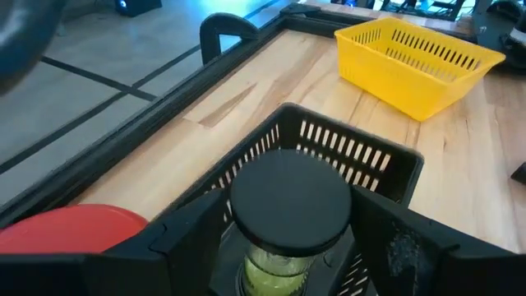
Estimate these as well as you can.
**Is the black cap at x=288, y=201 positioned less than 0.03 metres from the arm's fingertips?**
yes

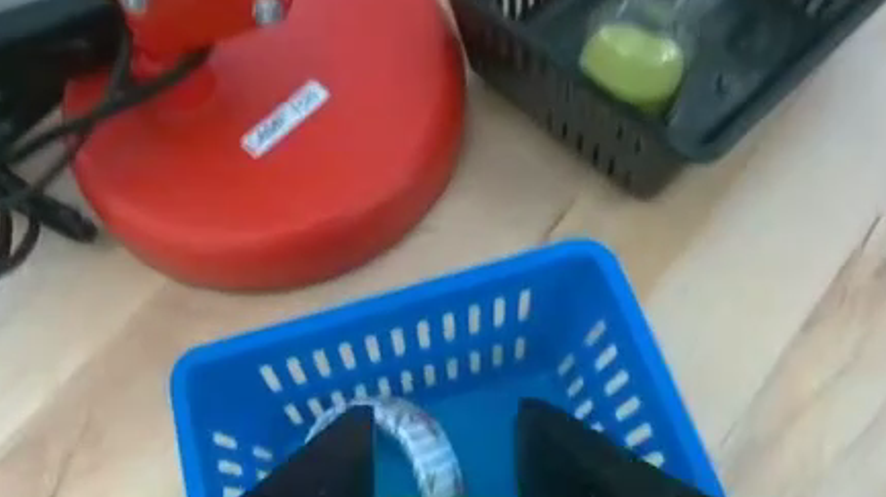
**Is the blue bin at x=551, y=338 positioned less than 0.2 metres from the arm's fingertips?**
yes

